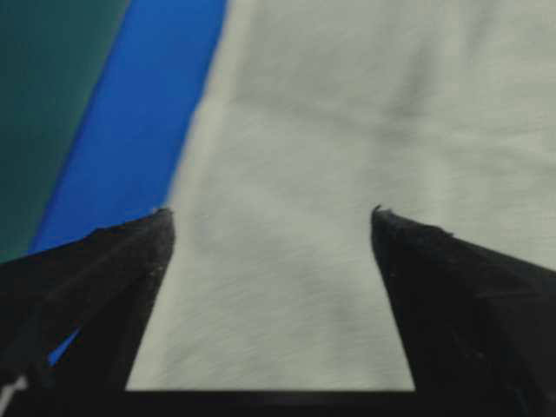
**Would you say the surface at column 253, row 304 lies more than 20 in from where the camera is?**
no

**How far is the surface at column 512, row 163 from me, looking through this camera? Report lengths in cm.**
The depth is 30.4 cm.

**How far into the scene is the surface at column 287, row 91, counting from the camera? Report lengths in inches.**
About 13.2 in.

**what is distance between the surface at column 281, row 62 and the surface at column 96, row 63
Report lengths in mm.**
Looks like 119 mm.

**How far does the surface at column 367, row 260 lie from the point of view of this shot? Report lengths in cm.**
31.3 cm from the camera.

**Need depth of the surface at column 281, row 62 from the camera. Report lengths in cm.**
That's 33.8 cm.

